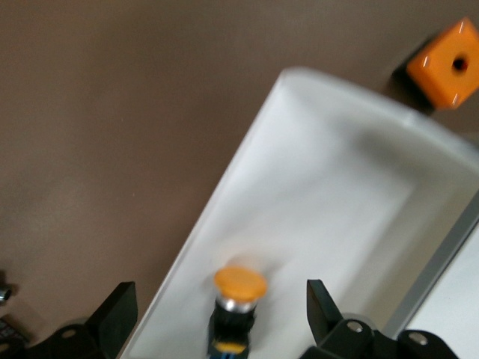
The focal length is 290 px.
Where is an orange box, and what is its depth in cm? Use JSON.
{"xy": [444, 67], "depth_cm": 36.2}
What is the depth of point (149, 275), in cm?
45.6
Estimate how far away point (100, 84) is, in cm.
40.3
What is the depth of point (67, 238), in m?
0.440
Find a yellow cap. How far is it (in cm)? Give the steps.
Pixel: (238, 283)
Edges: (235, 300), (245, 268)
Apparent size = sqrt((245 - 235)^2 + (300 - 268)^2) = 34 px
Real size ≈ 4.0 cm
Distance from the camera = focal length * real size / apparent size = 290 * 4.0 / 34 = 34.1 cm
